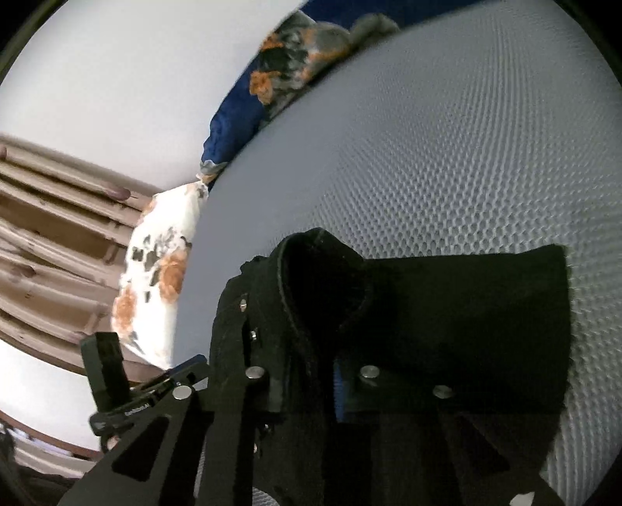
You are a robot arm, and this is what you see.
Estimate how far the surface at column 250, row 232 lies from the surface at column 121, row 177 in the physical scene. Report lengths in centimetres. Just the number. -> 102.7
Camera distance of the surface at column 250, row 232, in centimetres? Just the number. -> 32.5
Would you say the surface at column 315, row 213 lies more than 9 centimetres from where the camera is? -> Yep
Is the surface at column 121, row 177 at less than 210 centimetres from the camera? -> Yep
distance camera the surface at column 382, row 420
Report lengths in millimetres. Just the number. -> 57
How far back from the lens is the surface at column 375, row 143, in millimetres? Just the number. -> 183
